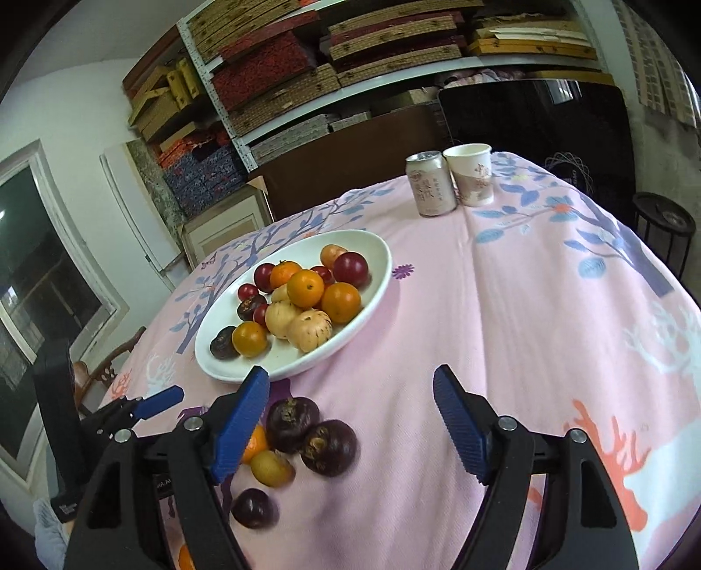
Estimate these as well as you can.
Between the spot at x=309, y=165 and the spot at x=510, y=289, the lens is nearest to the spot at x=510, y=289.
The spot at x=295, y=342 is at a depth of 229 mm.
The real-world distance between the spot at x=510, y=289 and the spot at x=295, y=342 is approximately 196 mm.
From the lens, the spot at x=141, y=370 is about 349 mm away.
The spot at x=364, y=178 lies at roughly 1081 mm from the camera.
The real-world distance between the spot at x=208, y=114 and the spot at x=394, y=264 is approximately 1707 mm.
